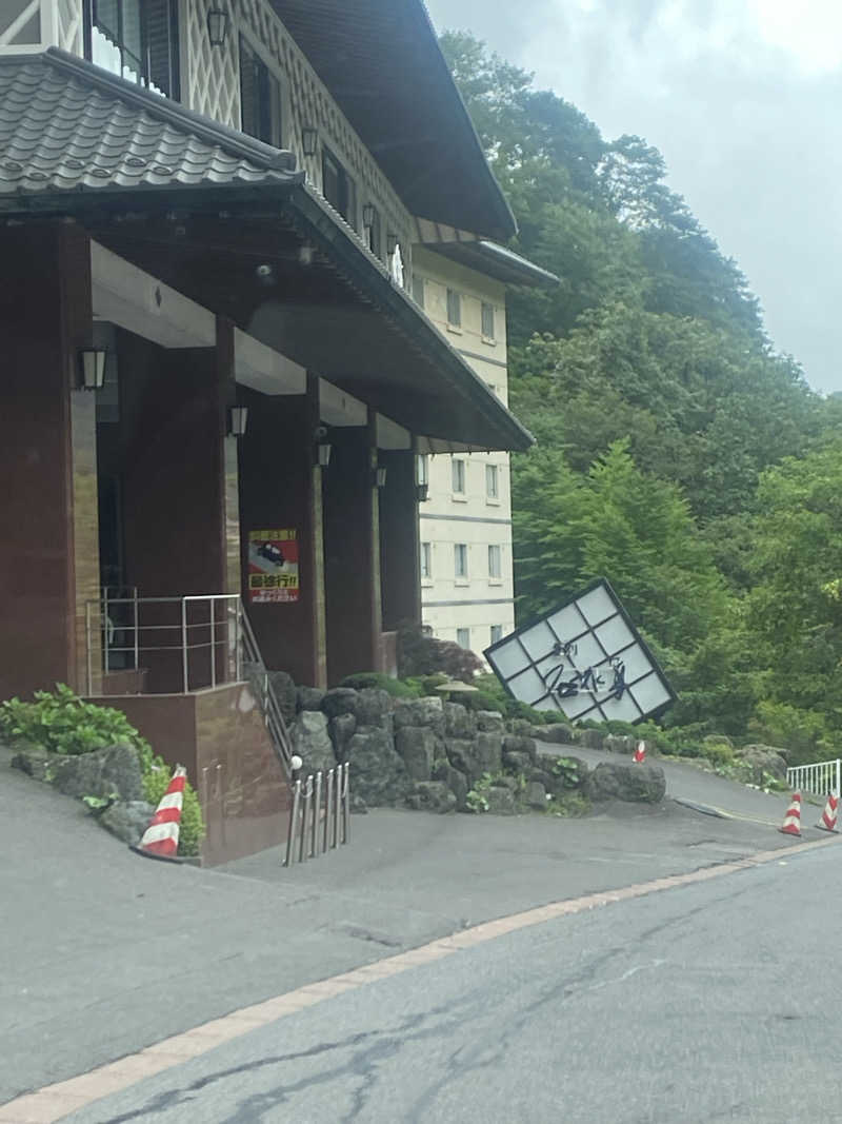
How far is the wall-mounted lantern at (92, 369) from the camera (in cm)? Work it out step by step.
Edges: (93, 348), (91, 391)
Real size: about 35.3 cm
Size in the image = sqrt((93 - 91)^2 + (391 - 348)^2) = 43 px
Focal length: about 1750 px
Depth = focal length * real size / size in the image = 1750 * 35.3 / 43 = 1436.6 cm
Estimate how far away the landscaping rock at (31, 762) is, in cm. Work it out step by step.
Edges: (11, 755), (50, 775)
Real size: about 32.8 cm
Size in the image = sqrt((50 - 11)^2 + (775 - 755)^2) = 44 px
Depth = focal length * real size / size in the image = 1750 * 32.8 / 44 = 1304.5 cm
